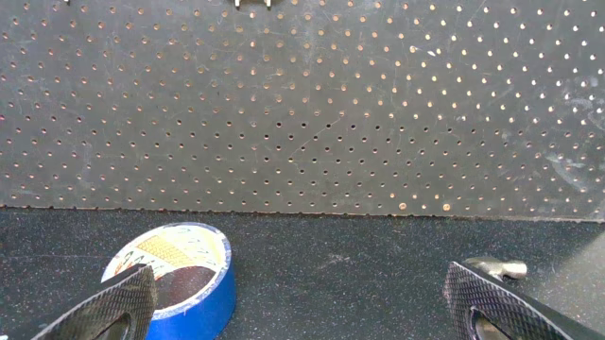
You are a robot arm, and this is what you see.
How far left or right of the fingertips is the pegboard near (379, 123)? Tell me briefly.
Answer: Roughly 76 mm right.
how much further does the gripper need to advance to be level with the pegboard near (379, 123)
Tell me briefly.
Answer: Close to 232 mm.
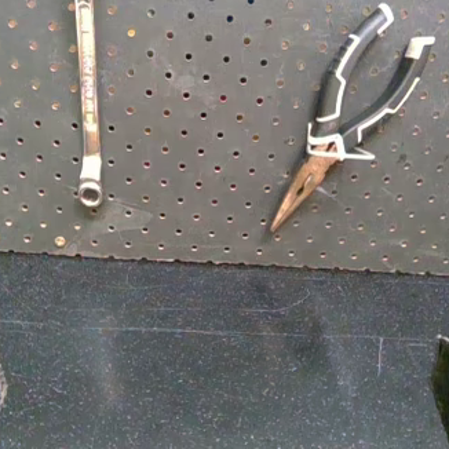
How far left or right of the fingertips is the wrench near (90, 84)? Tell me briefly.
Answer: Roughly 94 mm left.
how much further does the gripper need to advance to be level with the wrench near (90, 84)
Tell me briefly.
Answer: Close to 228 mm.
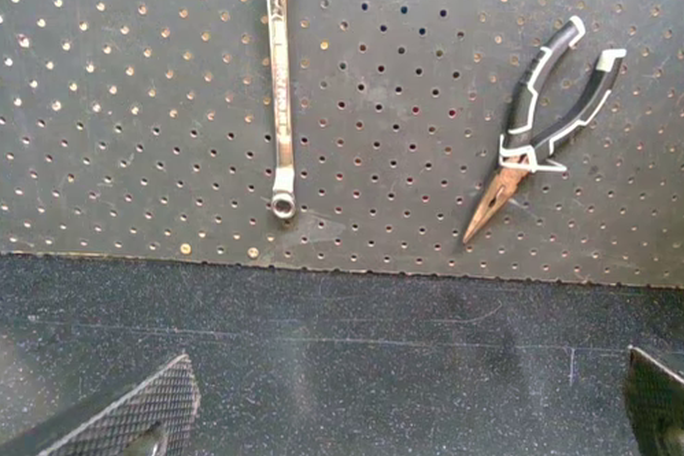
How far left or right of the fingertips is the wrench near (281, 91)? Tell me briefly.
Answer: Roughly 94 mm left.
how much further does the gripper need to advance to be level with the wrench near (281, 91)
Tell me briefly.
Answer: Close to 228 mm.
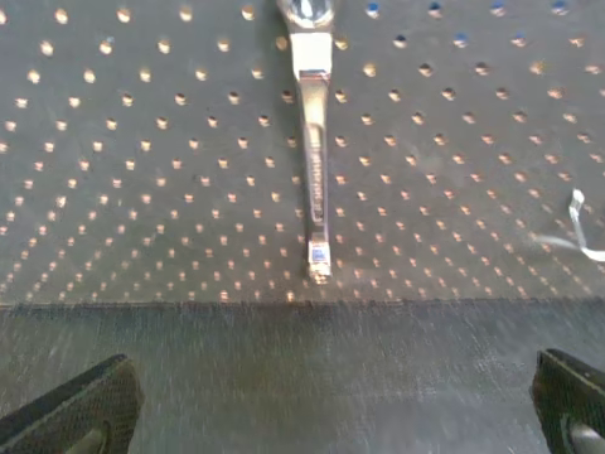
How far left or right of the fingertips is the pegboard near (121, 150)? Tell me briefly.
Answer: Roughly 121 mm left.
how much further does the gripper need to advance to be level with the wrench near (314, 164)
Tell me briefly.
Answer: Close to 140 mm.
